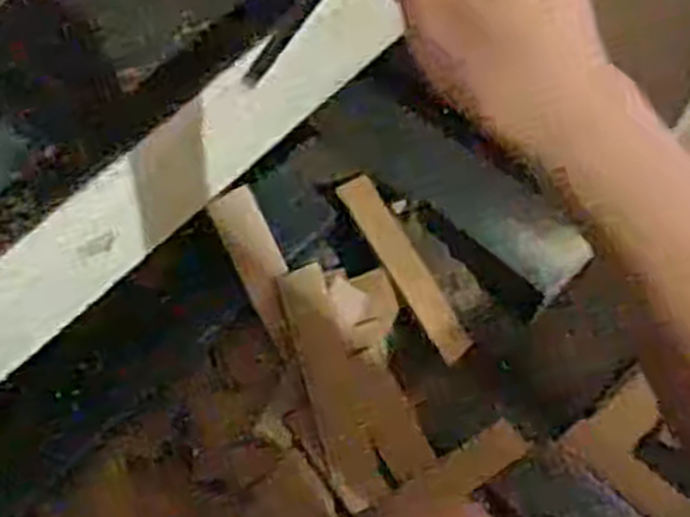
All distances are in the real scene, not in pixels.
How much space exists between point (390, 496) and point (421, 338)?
0.14m

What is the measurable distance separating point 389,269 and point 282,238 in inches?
3.98

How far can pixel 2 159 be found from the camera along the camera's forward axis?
576mm

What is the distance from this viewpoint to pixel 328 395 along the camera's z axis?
860 millimetres

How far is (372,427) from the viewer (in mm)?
867

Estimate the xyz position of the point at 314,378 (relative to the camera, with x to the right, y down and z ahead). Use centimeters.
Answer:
(-2.7, 10.7, 85.9)

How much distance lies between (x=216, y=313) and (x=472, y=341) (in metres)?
0.24

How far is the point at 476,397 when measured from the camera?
0.89 m

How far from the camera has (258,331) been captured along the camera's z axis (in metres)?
0.85

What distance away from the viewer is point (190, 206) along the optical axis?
61.2 cm

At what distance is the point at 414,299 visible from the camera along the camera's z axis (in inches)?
34.86

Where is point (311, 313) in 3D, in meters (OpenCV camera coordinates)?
(-0.030, 0.049, 0.861)

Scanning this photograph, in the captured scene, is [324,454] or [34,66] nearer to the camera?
[34,66]

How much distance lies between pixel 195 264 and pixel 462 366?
0.26 meters

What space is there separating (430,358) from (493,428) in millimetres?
86

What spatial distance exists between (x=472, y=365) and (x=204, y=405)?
0.813 feet

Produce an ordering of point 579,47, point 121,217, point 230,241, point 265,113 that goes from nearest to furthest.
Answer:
1. point 579,47
2. point 121,217
3. point 265,113
4. point 230,241

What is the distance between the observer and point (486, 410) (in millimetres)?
893

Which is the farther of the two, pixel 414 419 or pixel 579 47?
pixel 414 419

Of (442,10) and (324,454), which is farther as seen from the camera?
(324,454)

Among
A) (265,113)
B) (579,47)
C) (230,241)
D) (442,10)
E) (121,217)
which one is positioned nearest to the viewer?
(442,10)

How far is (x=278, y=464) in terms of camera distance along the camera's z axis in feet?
2.80

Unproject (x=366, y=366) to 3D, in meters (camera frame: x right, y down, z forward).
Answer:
(0.020, 0.098, 0.873)
